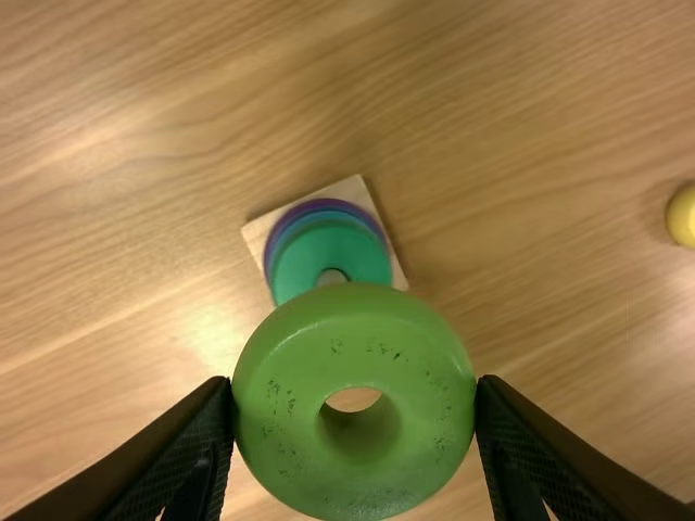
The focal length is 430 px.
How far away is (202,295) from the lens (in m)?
0.29

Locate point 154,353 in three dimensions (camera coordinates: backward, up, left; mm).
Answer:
(-291, -66, 135)

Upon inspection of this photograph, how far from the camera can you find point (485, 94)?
291mm

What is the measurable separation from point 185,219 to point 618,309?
0.33 metres

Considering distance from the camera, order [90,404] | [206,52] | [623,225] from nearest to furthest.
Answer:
[206,52]
[90,404]
[623,225]

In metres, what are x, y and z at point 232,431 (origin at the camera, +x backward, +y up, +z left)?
(-0.088, -0.036, 0.025)

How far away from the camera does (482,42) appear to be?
285 millimetres

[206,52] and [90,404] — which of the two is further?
[90,404]

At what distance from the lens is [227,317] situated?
0.29 m

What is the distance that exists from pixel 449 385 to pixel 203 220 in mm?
235

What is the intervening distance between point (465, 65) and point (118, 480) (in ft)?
0.98

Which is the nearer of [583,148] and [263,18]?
[263,18]

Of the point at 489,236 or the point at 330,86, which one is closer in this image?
the point at 330,86

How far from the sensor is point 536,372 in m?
0.33

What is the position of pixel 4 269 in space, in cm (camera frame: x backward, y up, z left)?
(-27.2, -0.8, 22.4)

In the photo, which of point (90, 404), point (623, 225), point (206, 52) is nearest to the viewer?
point (206, 52)

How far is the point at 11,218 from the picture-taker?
26.8 centimetres

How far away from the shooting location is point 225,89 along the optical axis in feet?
0.89

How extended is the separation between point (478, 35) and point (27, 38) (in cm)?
28.3

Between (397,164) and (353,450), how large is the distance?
0.23 m

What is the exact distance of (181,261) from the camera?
0.28 meters

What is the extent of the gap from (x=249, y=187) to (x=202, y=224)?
4.0 cm

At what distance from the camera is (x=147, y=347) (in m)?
0.29
